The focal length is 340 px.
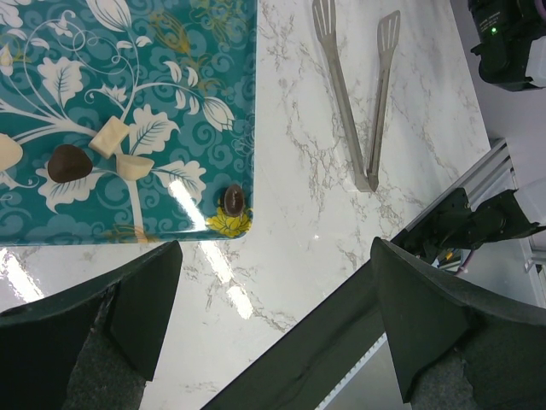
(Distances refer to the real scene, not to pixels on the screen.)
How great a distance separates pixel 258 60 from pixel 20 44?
0.235 metres

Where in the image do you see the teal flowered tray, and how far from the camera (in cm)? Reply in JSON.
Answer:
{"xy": [171, 51], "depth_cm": 34.6}

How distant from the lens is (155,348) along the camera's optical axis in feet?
0.390

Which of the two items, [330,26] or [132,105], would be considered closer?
[132,105]

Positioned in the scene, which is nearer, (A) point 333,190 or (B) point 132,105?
(B) point 132,105

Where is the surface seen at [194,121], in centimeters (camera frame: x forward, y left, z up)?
(35.9, 9.0, 9.1)

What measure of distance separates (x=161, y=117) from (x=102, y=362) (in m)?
0.297

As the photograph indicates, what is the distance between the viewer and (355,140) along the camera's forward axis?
481 millimetres

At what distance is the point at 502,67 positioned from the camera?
46.5 centimetres

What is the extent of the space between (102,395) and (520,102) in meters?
0.831

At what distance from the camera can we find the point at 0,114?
27.3 cm

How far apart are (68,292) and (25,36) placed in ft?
0.985

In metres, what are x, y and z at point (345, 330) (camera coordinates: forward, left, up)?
(0.472, -0.095, -0.176)

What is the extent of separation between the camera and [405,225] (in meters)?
0.547

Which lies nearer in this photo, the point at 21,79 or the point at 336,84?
the point at 21,79

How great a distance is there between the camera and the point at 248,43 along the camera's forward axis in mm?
391

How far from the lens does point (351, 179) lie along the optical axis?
48.4cm

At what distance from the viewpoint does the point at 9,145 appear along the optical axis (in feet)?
0.860
